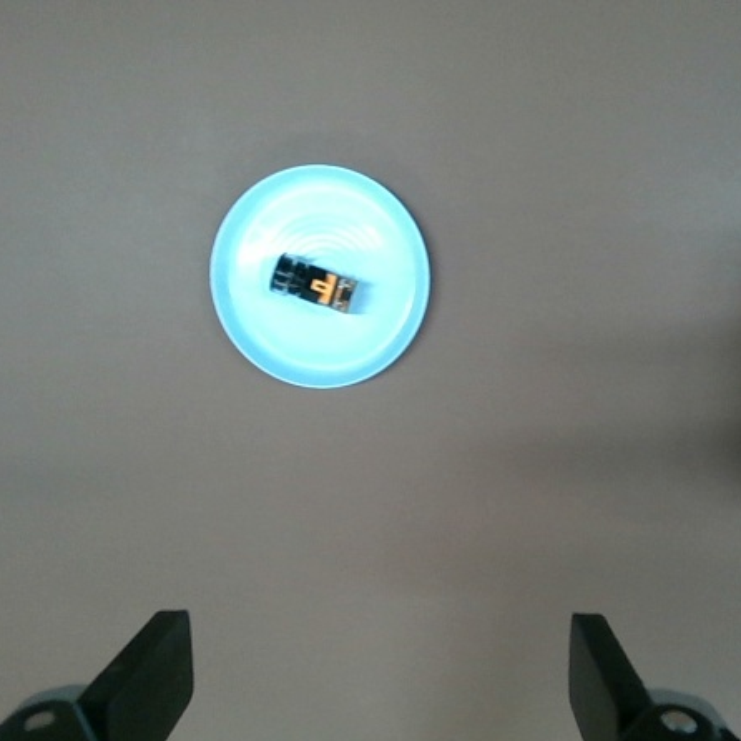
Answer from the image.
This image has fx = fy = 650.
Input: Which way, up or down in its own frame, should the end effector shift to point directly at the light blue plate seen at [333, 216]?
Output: up
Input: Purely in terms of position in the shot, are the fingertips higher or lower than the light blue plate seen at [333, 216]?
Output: lower
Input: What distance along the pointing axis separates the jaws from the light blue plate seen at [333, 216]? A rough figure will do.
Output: 0.40m
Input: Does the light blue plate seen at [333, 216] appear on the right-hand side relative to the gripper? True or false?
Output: false
